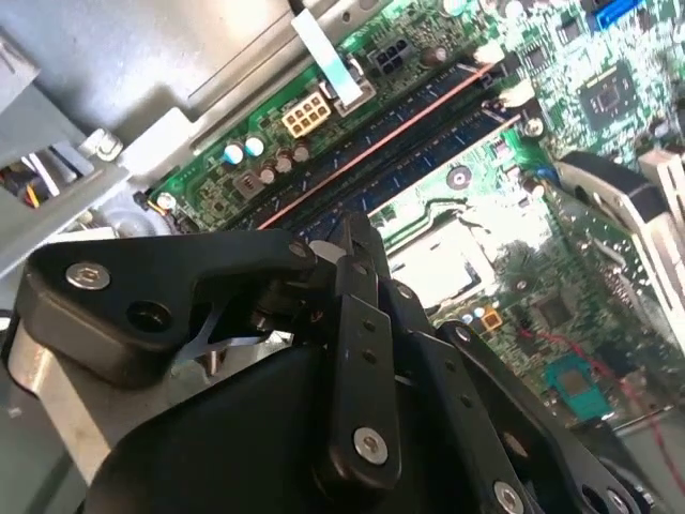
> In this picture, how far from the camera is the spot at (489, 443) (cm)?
7.2 cm
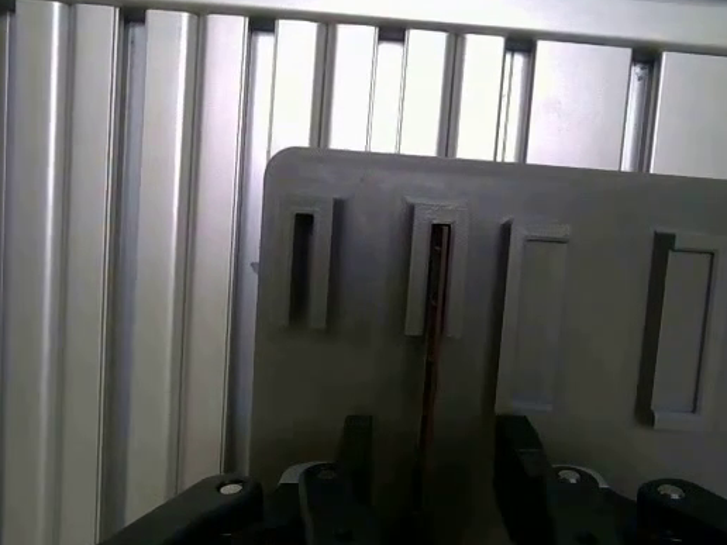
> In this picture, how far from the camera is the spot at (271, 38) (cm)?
17.1 cm
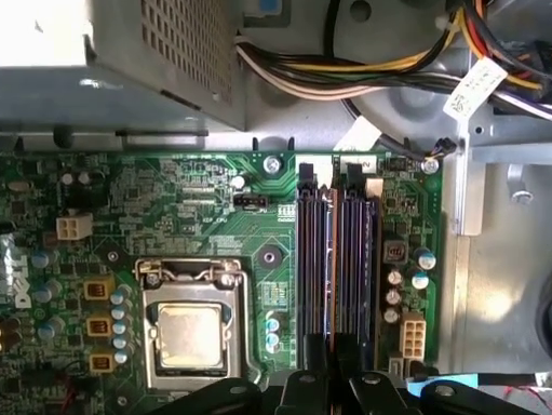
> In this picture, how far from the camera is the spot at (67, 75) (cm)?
6.2 cm
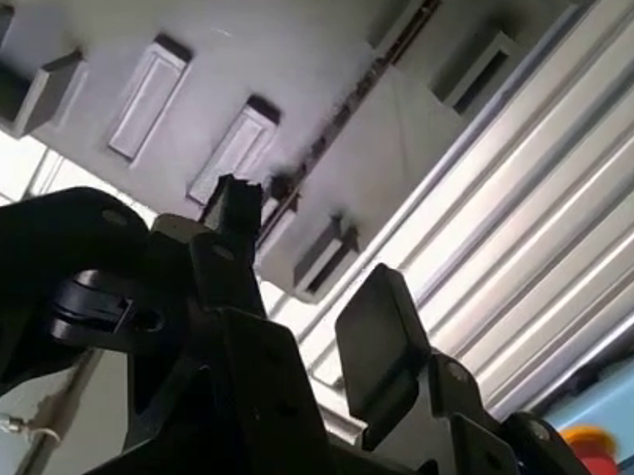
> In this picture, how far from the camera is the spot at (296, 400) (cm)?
8.1 cm
